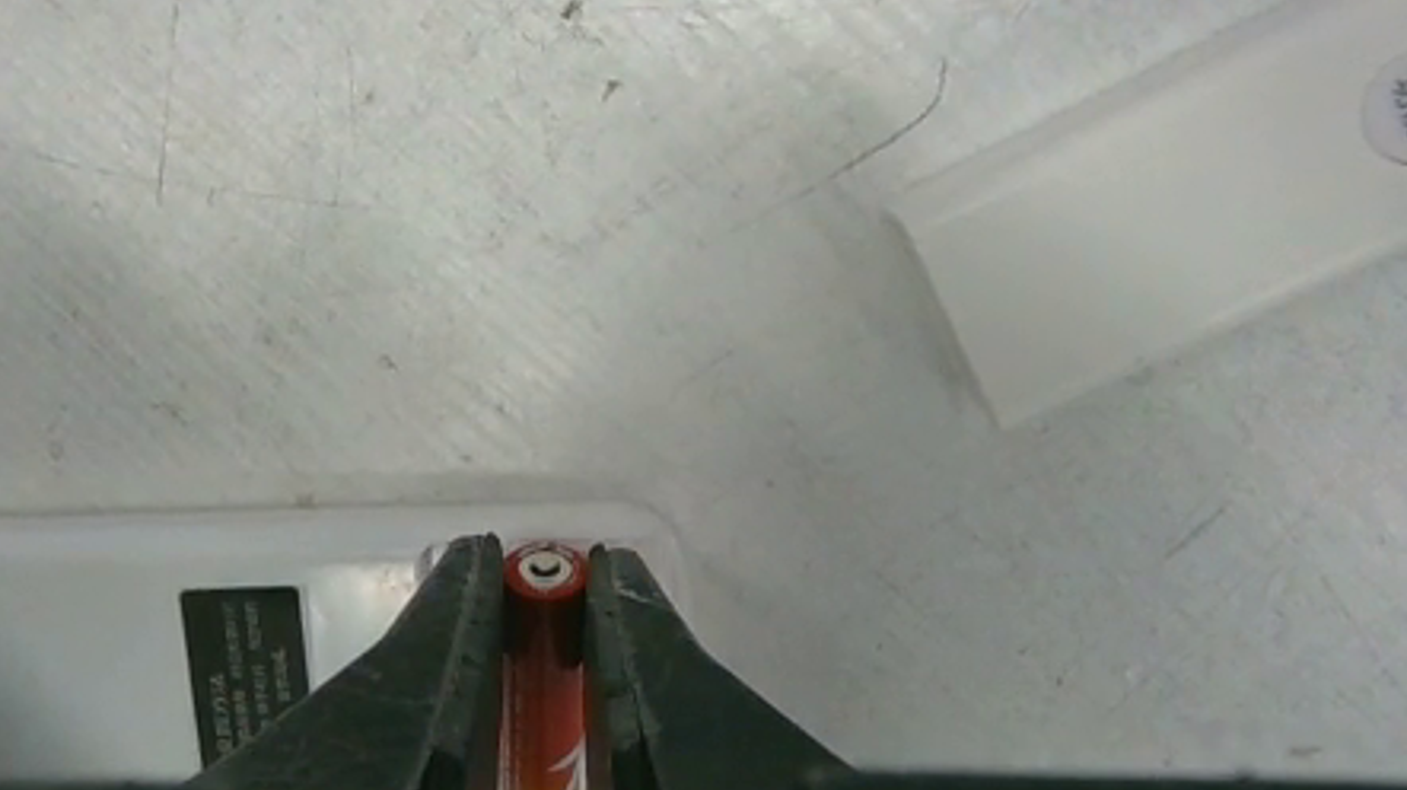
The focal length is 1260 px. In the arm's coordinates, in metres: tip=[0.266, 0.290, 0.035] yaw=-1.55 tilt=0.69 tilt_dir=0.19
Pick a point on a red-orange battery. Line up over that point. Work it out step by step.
Red-orange battery: at (542, 574)
Where the gripper would land: (541, 577)
Error right in the picture: about 0.001 m
Error up in the picture: about 0.001 m
Picture right, in the arm's axes = (cos(yaw), sin(yaw)) = (cos(-1.55), sin(-1.55)) = (0.021, -1.000)
Picture up, in the arm's axes = (-sin(yaw), cos(yaw)) = (1.000, 0.021)
Move = error right * picture right + error up * picture up = 0.001 * (0.021, -1.000) + 0.001 * (1.000, 0.021) = (0.001, -0.001) m
Goal = tip + move = (0.266, 0.290) + (0.001, -0.001) = (0.267, 0.289) m
Length of the move = sqrt(0.001^2 + (-0.001)^2) = 0.001 m
Already lined up (within 0.02 m)? 0.001 < 0.02, so yes
